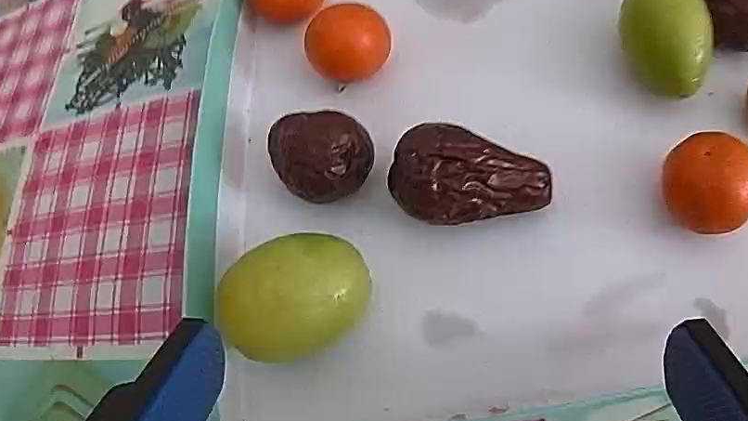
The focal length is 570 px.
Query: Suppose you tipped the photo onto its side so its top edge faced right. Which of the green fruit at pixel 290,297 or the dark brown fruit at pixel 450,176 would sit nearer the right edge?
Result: the dark brown fruit
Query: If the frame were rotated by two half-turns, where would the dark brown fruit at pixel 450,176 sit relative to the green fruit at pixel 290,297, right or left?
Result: right
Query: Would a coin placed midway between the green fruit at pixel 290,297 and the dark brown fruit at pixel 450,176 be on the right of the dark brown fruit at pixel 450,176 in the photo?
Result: no
